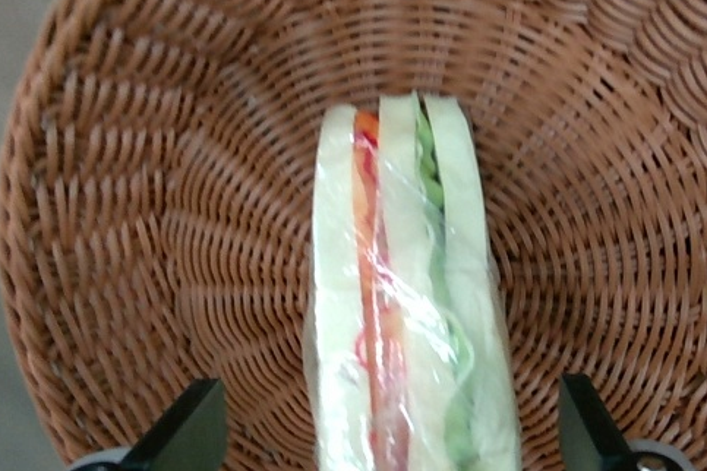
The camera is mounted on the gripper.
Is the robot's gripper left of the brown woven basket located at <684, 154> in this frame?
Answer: Yes
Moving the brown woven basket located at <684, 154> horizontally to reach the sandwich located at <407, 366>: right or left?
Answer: left
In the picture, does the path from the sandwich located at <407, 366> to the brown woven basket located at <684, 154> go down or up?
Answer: up
